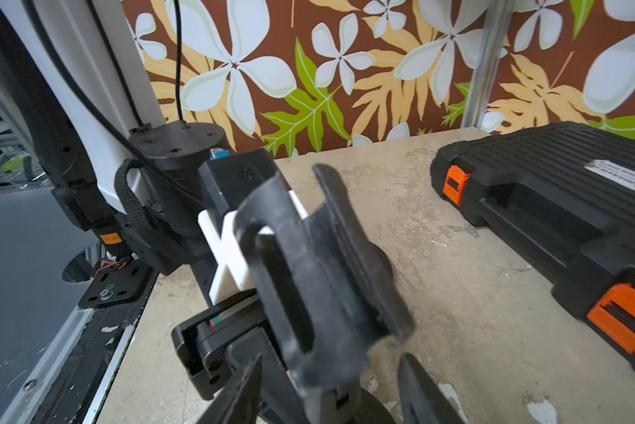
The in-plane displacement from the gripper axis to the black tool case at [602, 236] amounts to 0.265 m right and 0.029 m down.
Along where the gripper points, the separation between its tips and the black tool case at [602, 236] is 0.154 m.
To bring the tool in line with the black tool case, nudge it right.
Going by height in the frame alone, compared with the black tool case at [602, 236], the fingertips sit lower.
